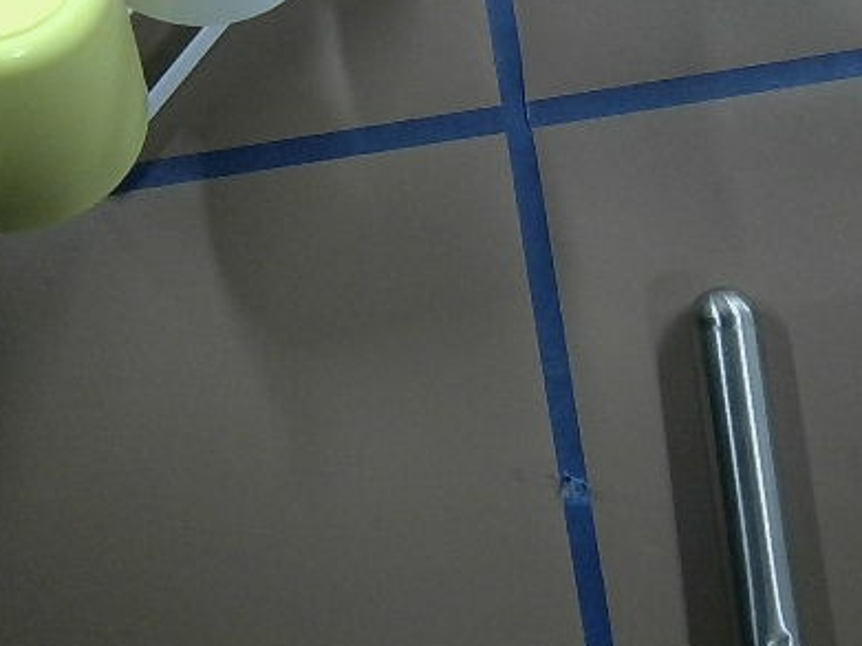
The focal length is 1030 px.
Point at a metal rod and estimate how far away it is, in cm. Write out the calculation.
Location: (739, 400)
Edges: (724, 498), (779, 490)
Apparent size = √((779 - 724)² + (498 - 490)²) = 56 px
True size ≈ 1.9 cm
Depth = focal length × true size / apparent size = 1030 × 1.9 / 56 = 34.9 cm
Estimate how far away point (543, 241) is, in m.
0.366
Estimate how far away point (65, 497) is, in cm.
36.9
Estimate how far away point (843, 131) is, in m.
0.364
